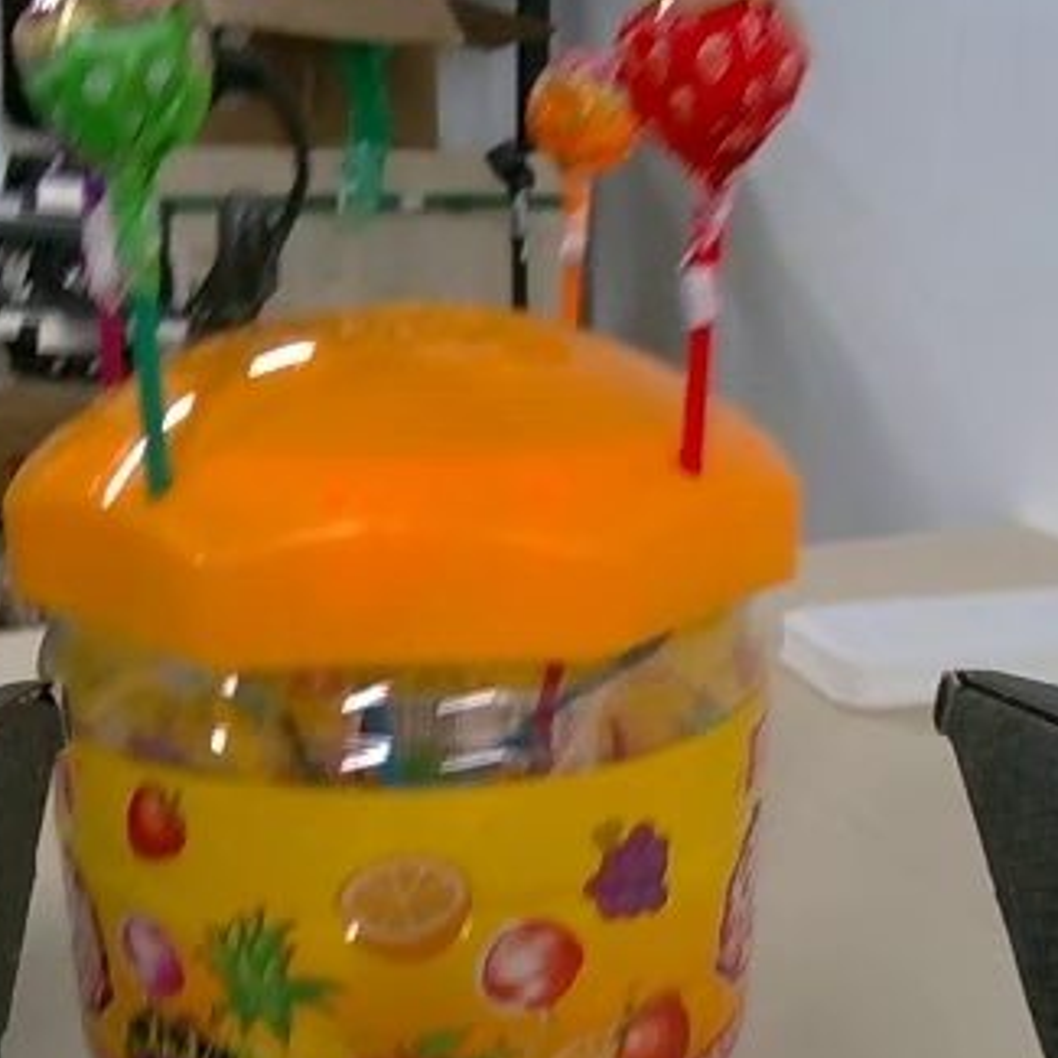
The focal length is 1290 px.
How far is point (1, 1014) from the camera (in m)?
0.087
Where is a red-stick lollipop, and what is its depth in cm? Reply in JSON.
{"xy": [714, 53], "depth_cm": 18.1}
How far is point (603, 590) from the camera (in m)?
0.179
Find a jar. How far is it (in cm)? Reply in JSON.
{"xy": [411, 682], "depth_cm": 18.5}
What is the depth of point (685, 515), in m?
0.189
